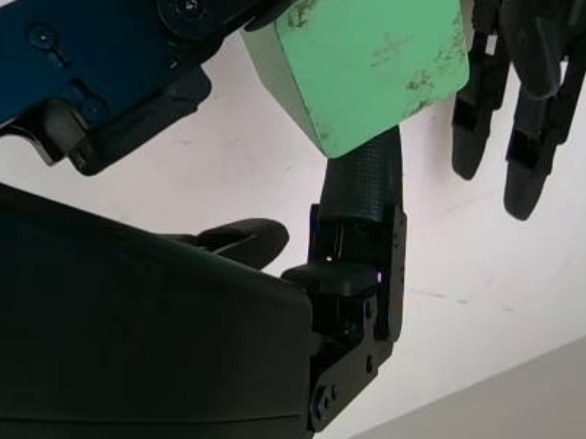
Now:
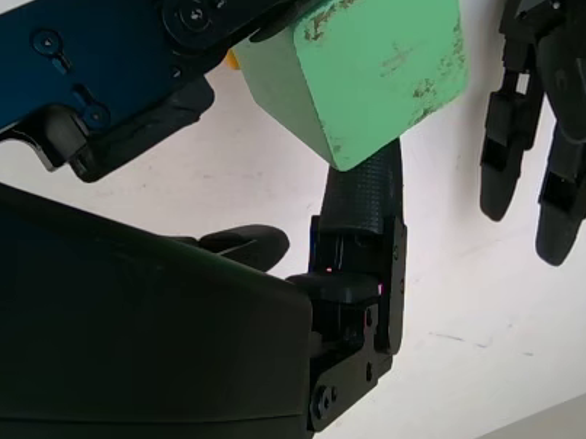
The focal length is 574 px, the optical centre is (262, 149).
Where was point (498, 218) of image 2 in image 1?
[469, 177]
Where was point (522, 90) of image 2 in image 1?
[490, 51]
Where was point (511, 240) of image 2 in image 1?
[484, 199]
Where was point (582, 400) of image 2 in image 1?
[560, 352]
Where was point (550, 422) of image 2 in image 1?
[529, 373]
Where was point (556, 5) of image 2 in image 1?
out of view
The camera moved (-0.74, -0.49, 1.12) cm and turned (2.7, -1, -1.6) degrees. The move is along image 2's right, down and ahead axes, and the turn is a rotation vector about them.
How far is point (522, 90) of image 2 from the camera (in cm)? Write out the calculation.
Match in image 1: (490, 51)
Lens distortion: small
Corrected for the turn = (490, 51) rotated by (-2.7, 1, 1.6) degrees = (502, 85)
Shift in x = 502 - 522 = -20 px
Pixels from centre = 502 - 262 = 240 px
Depth = (focal length * move right - pixels from centre * move ahead) / shift = (574 * (-0.74) - 240 * 1.12) / (-20) = (-424.76 - 268.8) / (-20) = -693.56 / (-20) = 34.7 cm
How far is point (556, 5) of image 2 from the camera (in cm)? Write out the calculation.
Match in image 1: out of view, so can't triangulate
Depth by eye ~ 26.6 cm
